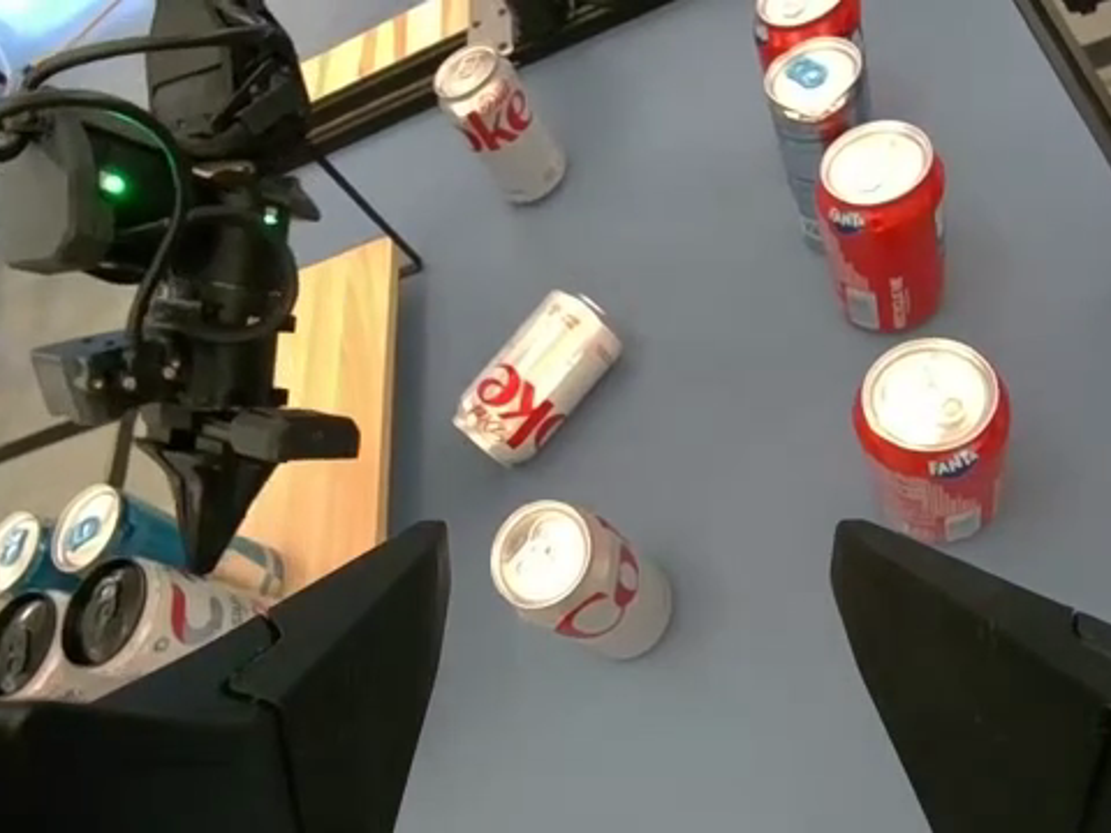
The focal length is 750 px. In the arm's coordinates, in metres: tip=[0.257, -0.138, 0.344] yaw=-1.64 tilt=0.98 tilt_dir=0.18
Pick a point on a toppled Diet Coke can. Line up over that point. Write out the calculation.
Toppled Diet Coke can: pixel (556, 357)
Where the gripper would land: (824, 806)
Offset right in the picture: about -0.118 m
Offset up in the picture: about 0.264 m
Picture right, in the arm's axes = (cos(yaw), sin(yaw)) = (cos(-1.64), sin(-1.64)) = (-0.069, -0.998)
Picture up, in the arm's axes = (-sin(yaw), cos(yaw)) = (0.998, -0.069)
Move = offset right * picture right + offset up * picture up = -0.118 * (-0.069, -0.998) + 0.264 * (0.998, -0.069) = (0.272, 0.100) m
New position = tip + move = (0.257, -0.138) + (0.272, 0.100) = (0.529, -0.038) m
Distance to move = sqrt(0.272^2 + 0.100^2) = 0.290 m
Lined up before moving (within 0.02 m)? 0.290 >= 0.02, so no
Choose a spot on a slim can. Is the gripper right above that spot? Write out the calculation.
Slim can: pixel (880, 195)
Where the gripper would land: (824, 806)
Offset right in the picture: about 0.085 m
Offset up in the picture: about 0.259 m
Picture right, in the arm's axes = (cos(yaw), sin(yaw)) = (cos(-1.64), sin(-1.64)) = (-0.069, -0.998)
Picture up, in the arm's axes = (-sin(yaw), cos(yaw)) = (0.998, -0.069)
Move = offset right * picture right + offset up * picture up = 0.085 * (-0.069, -0.998) + 0.259 * (0.998, -0.069) = (0.253, -0.103) m
New position = tip + move = (0.257, -0.138) + (0.253, -0.103) = (0.510, -0.241) m
Distance to move = sqrt(0.253^2 + (-0.103)^2) = 0.273 m
Lined up (within 0.02 m)? 0.273 >= 0.02, so no
